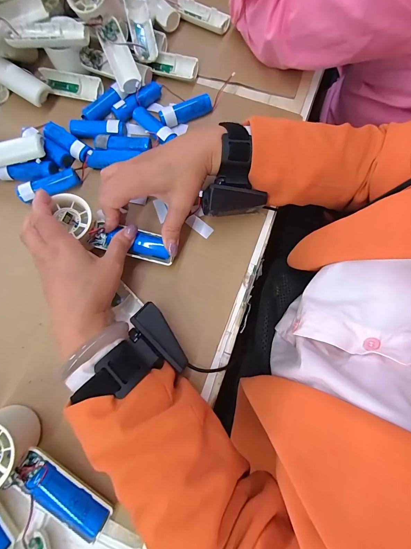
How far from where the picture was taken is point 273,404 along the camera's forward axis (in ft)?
0.85

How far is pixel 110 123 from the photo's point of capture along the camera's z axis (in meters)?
0.35

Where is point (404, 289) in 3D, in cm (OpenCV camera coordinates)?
(15.5, 1.0, 21.9)

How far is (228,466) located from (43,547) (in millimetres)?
192

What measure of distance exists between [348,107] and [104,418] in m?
0.52

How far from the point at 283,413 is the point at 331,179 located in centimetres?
23.7

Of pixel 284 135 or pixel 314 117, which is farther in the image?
pixel 314 117

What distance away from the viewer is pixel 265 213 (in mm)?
338

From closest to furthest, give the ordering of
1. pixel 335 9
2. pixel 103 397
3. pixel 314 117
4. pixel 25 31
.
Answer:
pixel 103 397, pixel 335 9, pixel 25 31, pixel 314 117

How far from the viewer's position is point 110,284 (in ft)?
0.86

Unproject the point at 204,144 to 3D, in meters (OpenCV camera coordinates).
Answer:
(-0.001, -0.133, 0.269)

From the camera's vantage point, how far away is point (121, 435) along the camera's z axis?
21.5cm

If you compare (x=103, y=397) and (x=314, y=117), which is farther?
(x=314, y=117)

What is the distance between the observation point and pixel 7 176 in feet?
1.12

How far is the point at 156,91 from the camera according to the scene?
358 mm

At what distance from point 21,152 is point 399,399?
17.27 inches

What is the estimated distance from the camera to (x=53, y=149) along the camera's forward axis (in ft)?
1.12

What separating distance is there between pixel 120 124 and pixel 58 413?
0.35 metres

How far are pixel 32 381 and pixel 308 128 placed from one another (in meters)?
0.41

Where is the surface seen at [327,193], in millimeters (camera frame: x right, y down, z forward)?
(140, -95, 310)

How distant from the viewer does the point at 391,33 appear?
0.831 ft

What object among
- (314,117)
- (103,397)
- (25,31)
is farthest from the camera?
(314,117)

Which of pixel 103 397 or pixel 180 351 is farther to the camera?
pixel 180 351
